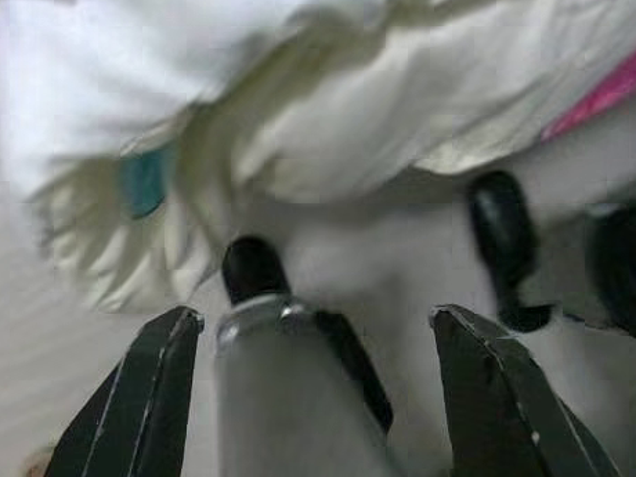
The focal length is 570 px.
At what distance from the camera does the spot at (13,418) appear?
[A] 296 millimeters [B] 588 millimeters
[B]
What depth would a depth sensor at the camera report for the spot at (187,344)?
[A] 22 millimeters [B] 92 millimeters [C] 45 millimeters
[B]
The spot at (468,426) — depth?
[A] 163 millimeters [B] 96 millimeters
[B]
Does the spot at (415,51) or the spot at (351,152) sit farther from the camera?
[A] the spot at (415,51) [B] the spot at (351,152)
[B]
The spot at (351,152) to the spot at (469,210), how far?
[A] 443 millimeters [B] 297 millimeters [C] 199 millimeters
[A]
